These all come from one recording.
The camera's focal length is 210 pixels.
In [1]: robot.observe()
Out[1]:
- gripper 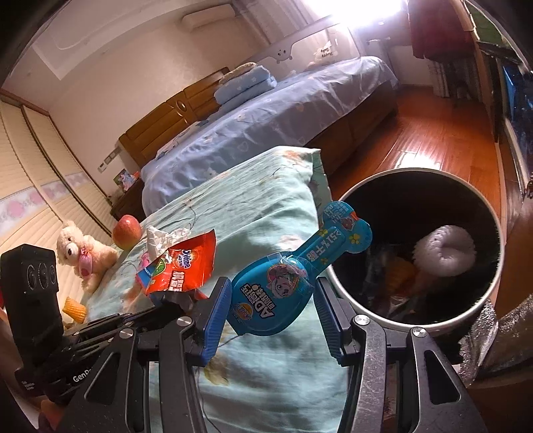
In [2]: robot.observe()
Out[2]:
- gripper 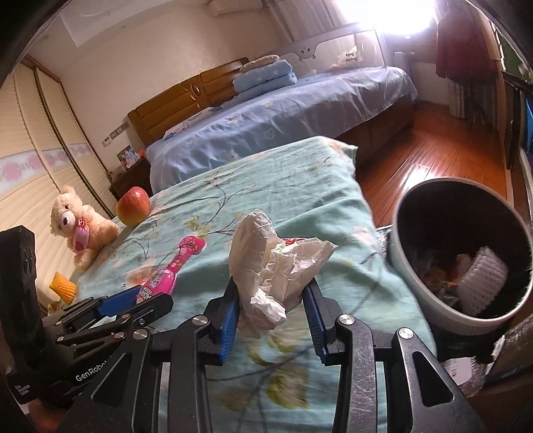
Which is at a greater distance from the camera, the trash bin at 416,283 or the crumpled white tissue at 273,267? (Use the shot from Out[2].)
The trash bin.
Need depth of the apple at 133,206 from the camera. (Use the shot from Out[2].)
374 millimeters.
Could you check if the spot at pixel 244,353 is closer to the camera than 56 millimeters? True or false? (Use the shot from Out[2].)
False.
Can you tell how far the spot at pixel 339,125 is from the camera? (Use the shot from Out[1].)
885 millimeters.
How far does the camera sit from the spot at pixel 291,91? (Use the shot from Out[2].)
700 millimeters.
